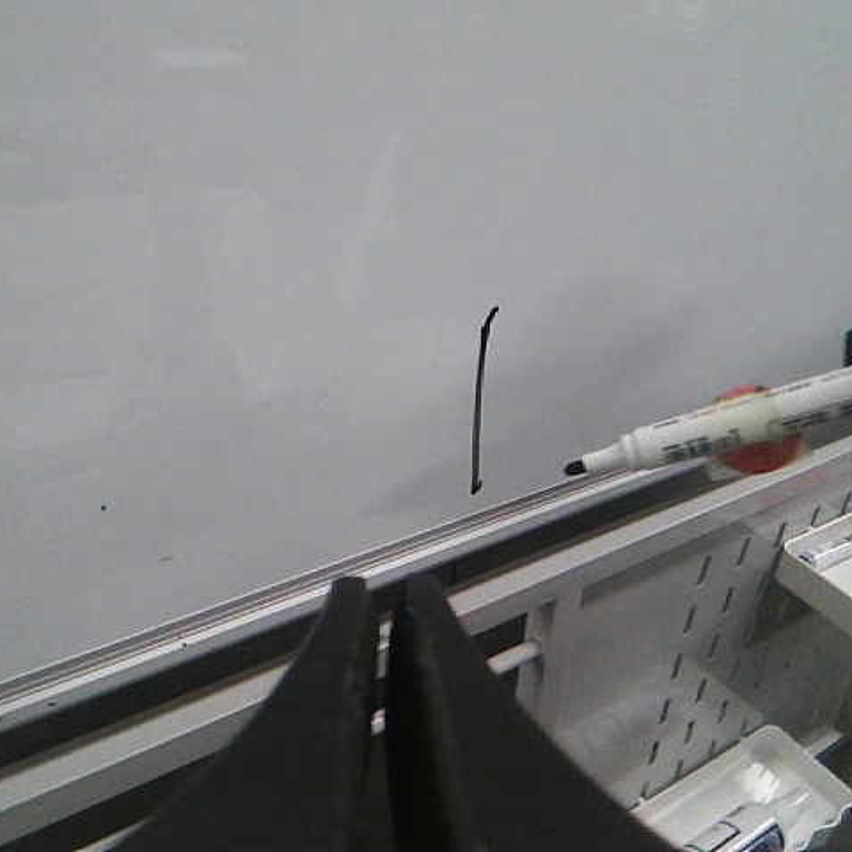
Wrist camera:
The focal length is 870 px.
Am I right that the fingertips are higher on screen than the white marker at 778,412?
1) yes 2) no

2) no

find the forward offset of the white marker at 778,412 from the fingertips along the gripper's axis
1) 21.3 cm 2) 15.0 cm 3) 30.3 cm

2) 15.0 cm

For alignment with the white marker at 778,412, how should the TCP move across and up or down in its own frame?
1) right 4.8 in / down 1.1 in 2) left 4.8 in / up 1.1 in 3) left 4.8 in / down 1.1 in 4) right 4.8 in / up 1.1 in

1) right 4.8 in / down 1.1 in

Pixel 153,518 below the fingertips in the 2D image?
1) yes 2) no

2) no

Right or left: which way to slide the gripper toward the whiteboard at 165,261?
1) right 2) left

2) left

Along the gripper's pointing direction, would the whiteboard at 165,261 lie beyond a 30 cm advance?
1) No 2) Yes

1) No

